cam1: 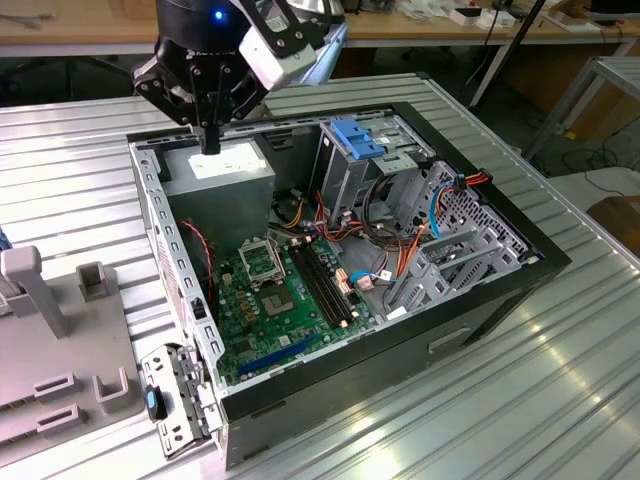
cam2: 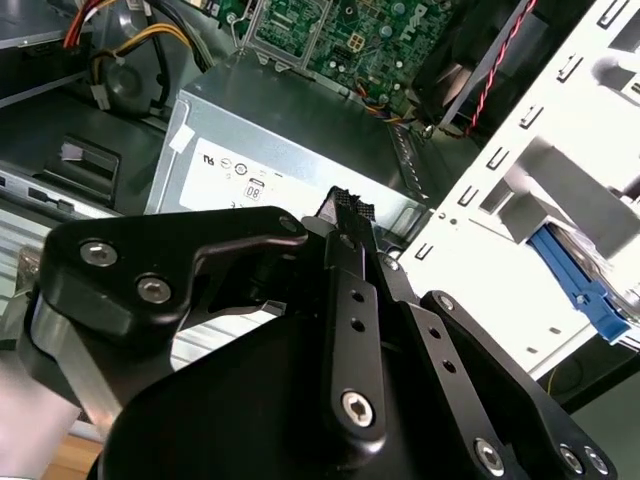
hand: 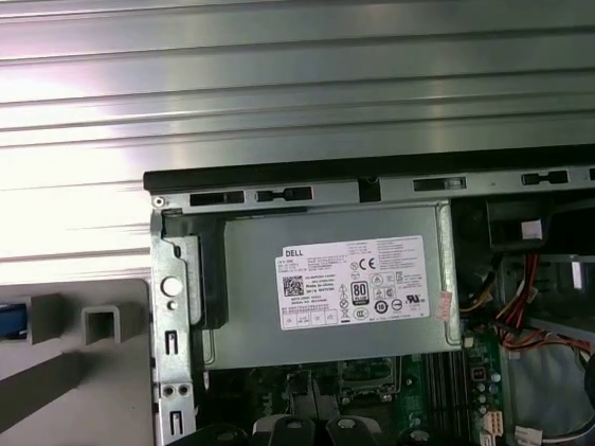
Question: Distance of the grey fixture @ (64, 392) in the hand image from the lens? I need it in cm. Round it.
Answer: 33 cm.

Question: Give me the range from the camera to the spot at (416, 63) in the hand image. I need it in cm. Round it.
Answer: 39 cm.

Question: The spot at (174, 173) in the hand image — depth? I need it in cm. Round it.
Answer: 21 cm.

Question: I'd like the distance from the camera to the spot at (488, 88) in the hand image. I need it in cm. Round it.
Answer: 39 cm.

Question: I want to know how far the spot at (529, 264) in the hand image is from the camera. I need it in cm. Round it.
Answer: 32 cm.

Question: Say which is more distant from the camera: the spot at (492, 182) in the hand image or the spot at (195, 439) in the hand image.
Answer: The spot at (492, 182) in the hand image.

